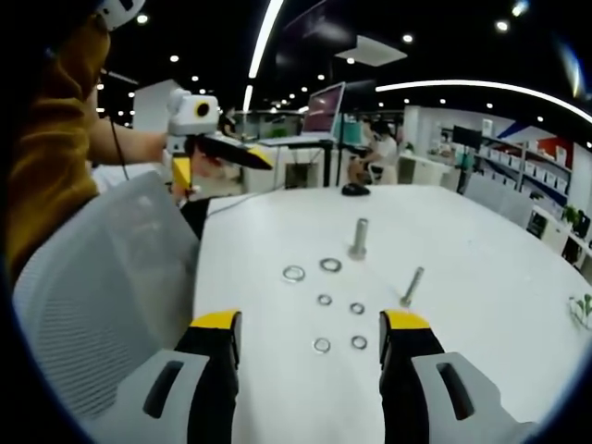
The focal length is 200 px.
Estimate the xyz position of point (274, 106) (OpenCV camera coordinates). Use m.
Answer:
(-0.741, -3.119, 4.429)

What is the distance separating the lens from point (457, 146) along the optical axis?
2.285 metres

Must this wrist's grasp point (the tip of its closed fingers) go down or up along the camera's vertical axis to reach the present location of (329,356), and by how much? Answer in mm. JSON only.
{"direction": "down", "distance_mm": 67}

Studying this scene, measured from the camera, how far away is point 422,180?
248.4cm

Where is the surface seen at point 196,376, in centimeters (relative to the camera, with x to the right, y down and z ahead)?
(-4.9, 6.9, 6.1)

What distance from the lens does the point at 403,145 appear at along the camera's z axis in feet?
10.505

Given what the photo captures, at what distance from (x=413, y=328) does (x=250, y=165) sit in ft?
0.929

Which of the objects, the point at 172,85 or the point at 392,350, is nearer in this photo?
the point at 392,350

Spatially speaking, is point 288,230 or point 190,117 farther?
point 288,230

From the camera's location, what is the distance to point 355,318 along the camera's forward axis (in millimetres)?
206

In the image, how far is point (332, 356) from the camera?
0.532 ft

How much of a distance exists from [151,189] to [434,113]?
16.029 feet

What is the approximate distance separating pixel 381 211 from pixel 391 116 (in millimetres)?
4807

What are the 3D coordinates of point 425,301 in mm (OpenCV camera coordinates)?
(170, 104, 220)

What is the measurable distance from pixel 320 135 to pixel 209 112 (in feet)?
1.948

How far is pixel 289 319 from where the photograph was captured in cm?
20.5

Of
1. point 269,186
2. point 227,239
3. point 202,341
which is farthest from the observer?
point 269,186

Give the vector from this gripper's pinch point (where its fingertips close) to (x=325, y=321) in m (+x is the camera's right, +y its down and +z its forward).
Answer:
(0.022, 0.047, 0.079)

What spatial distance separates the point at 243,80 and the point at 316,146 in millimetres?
4716

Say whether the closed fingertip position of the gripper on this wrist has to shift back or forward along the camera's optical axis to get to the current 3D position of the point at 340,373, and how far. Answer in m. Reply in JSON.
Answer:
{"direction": "forward", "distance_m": 0.019}

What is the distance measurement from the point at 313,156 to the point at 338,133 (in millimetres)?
377

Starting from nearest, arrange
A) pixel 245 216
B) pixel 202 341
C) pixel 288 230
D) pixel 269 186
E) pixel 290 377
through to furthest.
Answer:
pixel 202 341 → pixel 290 377 → pixel 288 230 → pixel 245 216 → pixel 269 186

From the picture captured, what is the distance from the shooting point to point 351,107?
5.884 feet

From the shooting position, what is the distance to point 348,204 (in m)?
0.541

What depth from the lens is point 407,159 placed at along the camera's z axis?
2.904 metres

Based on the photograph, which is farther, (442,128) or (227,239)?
(442,128)

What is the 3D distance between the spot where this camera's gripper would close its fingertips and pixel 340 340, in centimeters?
8.8
